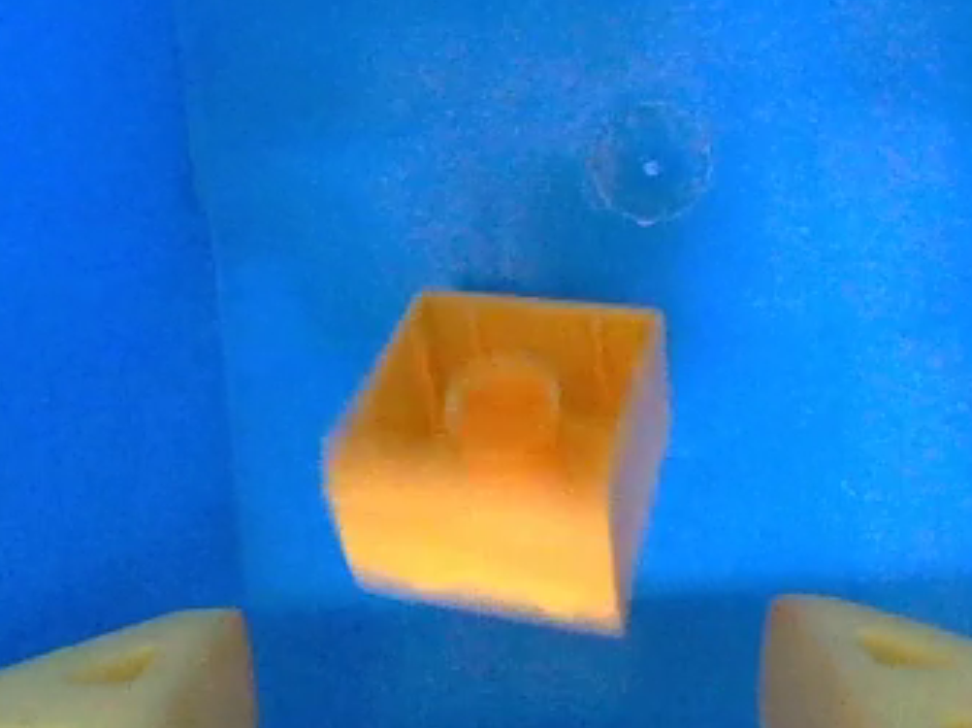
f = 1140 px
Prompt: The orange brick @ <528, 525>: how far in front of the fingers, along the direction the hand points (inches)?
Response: 0.5

